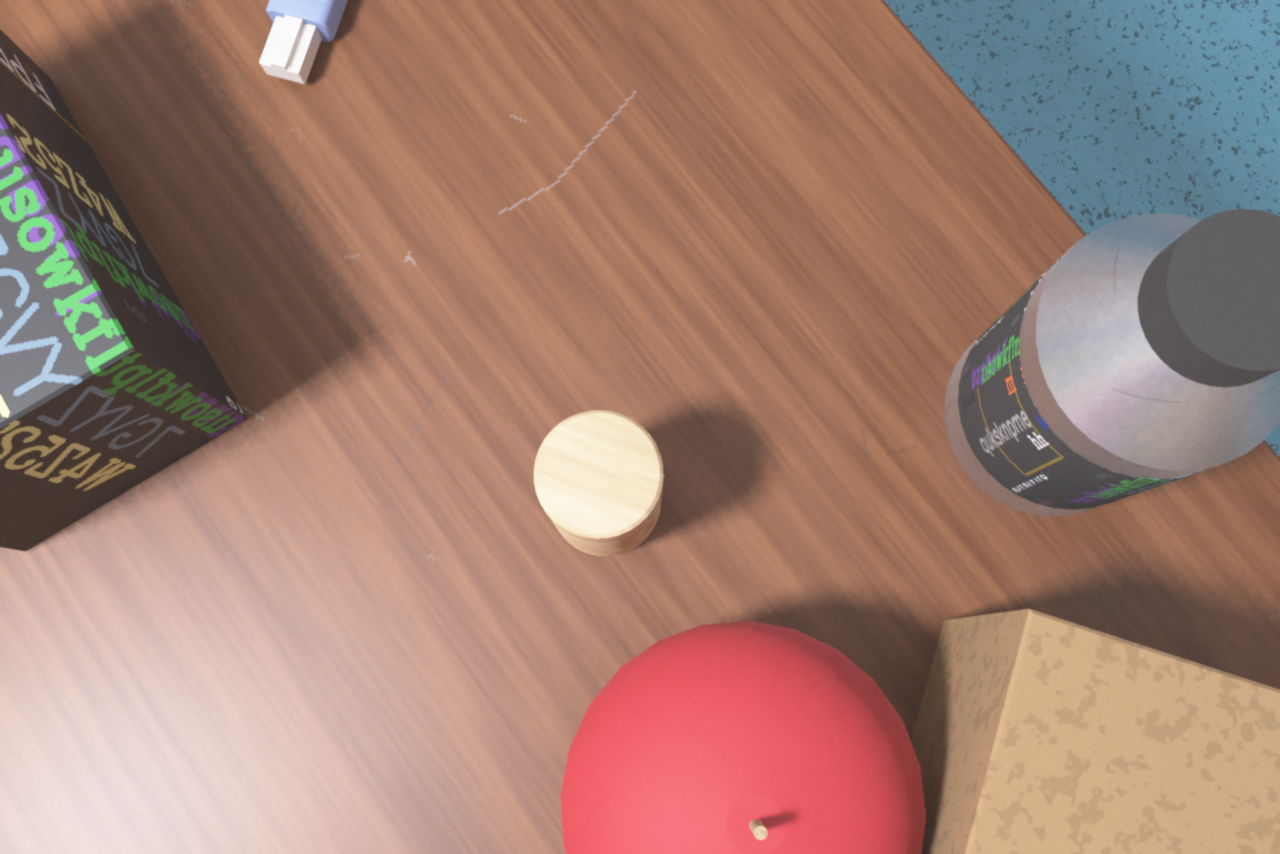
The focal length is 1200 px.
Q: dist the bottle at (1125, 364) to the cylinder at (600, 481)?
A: about 4.4in
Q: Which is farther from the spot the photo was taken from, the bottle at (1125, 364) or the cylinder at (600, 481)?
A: the cylinder
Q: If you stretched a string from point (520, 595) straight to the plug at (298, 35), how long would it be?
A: about 6.6in
